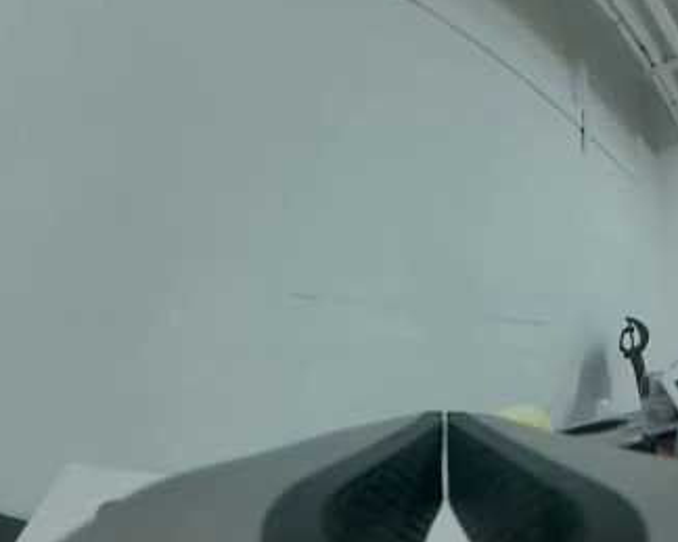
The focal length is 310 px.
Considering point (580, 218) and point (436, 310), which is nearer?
point (436, 310)

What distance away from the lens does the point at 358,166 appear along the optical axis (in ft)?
2.788

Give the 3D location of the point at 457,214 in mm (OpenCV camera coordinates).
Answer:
(369, -183, 951)

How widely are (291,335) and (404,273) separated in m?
0.348

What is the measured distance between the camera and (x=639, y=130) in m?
1.578

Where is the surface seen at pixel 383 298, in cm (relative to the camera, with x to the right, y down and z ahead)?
(11.9, 7.5, 86.4)

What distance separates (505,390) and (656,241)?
193.4 cm

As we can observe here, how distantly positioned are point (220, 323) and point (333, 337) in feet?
0.883

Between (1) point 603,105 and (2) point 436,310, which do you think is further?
(1) point 603,105

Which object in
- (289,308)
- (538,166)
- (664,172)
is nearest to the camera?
(289,308)

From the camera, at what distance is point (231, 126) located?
747mm

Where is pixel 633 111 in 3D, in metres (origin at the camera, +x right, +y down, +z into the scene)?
(2.174, -1.285, 1.569)

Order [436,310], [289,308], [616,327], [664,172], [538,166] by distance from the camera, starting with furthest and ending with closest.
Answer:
[664,172] → [616,327] → [538,166] → [436,310] → [289,308]

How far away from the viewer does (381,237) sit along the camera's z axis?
34.19 inches

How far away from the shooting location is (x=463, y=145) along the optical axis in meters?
0.969

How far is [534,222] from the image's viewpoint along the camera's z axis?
107.6 centimetres

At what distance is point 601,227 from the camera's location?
1.266 metres

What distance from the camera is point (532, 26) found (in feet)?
3.835

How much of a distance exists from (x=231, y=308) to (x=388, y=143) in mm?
605

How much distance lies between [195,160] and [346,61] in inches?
19.66

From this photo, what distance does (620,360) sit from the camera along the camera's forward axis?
130.3 centimetres

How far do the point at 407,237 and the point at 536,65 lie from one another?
118.1cm

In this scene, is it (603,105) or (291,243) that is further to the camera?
(603,105)
